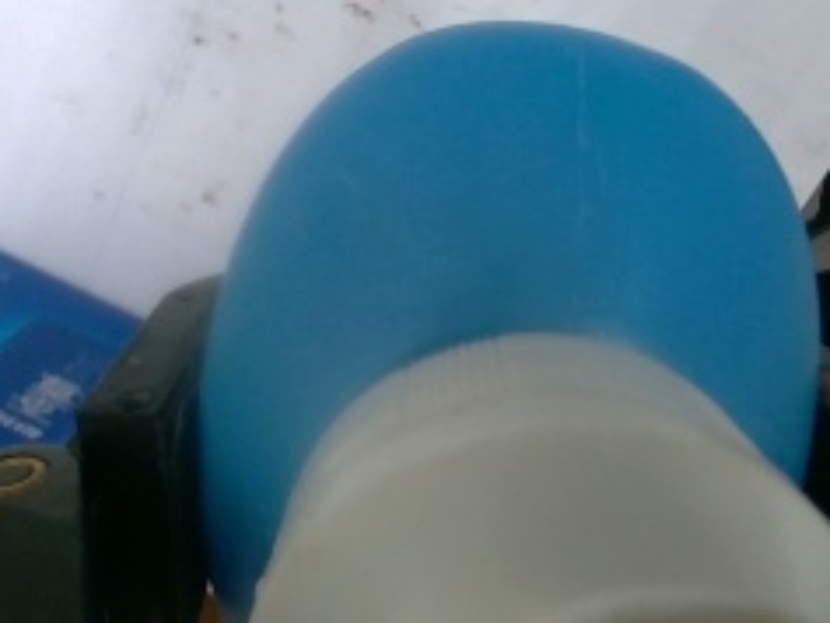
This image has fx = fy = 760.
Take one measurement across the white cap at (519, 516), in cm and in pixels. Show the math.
Real size ≈ 3.6 cm
Opposite edges: (288, 516), (817, 516)
Apparent size = 817 − 288 = 529 px
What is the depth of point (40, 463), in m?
0.073
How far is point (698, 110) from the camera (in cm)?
8.2
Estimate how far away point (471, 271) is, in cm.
7.2
